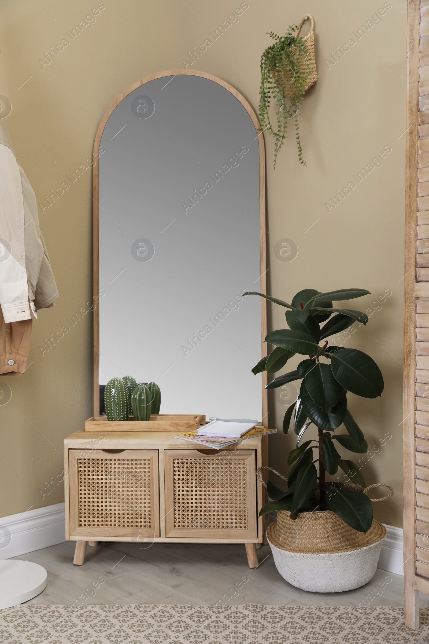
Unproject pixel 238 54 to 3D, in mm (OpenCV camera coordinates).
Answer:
(119, -1330, 2545)

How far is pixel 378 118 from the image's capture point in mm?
2023

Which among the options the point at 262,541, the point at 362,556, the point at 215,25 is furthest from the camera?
the point at 215,25

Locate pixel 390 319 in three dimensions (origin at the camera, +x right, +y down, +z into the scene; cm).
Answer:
(69, -1, 201)

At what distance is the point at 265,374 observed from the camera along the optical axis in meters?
2.37

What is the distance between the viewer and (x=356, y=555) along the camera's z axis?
1801 millimetres

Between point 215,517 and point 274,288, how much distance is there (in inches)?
41.8

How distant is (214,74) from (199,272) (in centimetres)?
105

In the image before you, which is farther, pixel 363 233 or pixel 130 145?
pixel 130 145

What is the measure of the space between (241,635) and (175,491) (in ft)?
1.99

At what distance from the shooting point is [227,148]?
96.9 inches

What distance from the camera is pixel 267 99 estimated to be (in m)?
2.38

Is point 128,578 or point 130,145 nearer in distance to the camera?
point 128,578

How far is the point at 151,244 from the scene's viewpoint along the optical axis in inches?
97.4

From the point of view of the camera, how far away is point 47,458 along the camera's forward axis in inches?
93.1

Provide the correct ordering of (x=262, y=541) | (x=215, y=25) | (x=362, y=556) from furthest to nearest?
(x=215, y=25), (x=262, y=541), (x=362, y=556)

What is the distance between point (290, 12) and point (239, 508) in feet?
7.12

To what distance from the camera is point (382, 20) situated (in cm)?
199

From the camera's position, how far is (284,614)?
5.55 feet

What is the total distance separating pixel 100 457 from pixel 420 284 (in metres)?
1.37

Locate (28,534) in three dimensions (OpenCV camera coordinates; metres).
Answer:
(-0.82, 0.93, 2.25)

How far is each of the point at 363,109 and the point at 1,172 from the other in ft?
4.67

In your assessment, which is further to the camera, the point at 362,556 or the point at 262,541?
the point at 262,541
